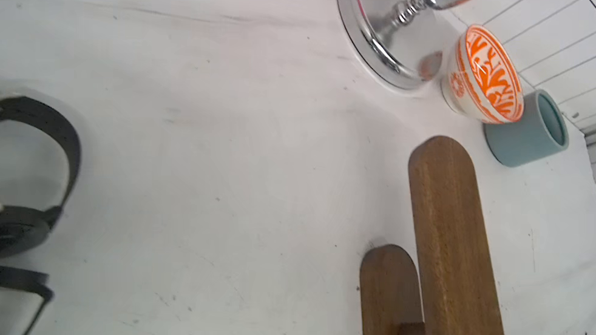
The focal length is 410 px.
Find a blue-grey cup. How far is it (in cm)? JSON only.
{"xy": [535, 138], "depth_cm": 47.2}
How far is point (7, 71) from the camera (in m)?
0.21
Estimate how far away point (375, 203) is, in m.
0.36
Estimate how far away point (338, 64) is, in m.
0.39
